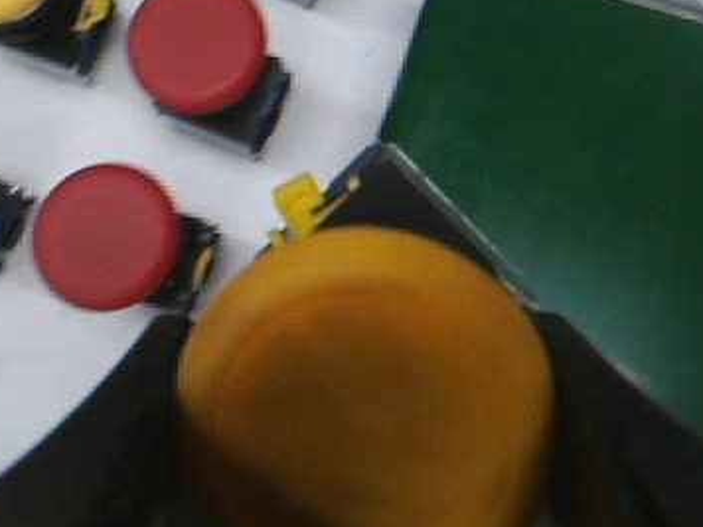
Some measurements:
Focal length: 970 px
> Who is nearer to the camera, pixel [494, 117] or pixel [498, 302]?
Pixel [498, 302] is nearer the lens.
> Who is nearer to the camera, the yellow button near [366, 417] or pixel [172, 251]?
The yellow button near [366, 417] is nearer the lens.
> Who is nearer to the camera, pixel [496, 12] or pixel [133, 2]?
Pixel [496, 12] is nearer the lens.
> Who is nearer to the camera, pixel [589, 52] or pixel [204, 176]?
Pixel [589, 52] is nearer the lens.
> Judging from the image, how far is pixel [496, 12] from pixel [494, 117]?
Approximately 3 cm.
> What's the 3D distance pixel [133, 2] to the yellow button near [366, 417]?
About 27 cm apart.
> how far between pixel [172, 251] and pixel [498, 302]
Around 16 cm.
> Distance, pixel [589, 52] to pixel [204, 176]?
The distance is about 14 cm.
